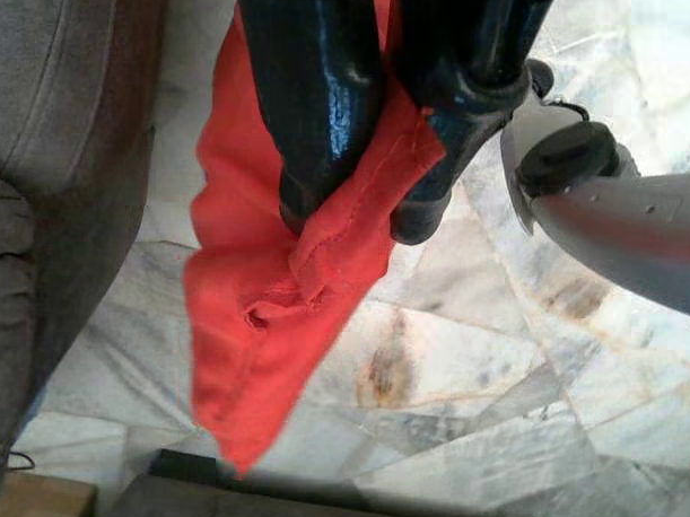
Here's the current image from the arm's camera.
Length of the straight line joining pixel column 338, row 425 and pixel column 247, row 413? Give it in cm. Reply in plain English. The 3D distance between pixel column 338, row 425 and pixel column 247, row 413 comes to 86.5 cm.
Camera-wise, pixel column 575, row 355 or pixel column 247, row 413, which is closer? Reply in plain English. Pixel column 575, row 355 and pixel column 247, row 413 differ in depth, and the closer of them is pixel column 247, row 413.
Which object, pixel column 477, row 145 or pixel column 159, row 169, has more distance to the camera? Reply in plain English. In this photo, of pixel column 477, row 145 and pixel column 159, row 169, the more distant one is pixel column 159, row 169.
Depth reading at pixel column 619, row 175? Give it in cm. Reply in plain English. The camera sees pixel column 619, row 175 at a depth of 30.5 cm.
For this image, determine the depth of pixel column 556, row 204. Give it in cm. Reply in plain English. The estimated depth of pixel column 556, row 204 from the camera is 32.0 cm.
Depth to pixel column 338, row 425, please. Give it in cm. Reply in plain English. In camera coordinates, pixel column 338, row 425 has a depth of 96.1 cm.
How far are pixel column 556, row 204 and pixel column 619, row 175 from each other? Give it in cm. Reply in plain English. Going straight from pixel column 556, row 204 to pixel column 619, row 175 covers 4.4 cm.
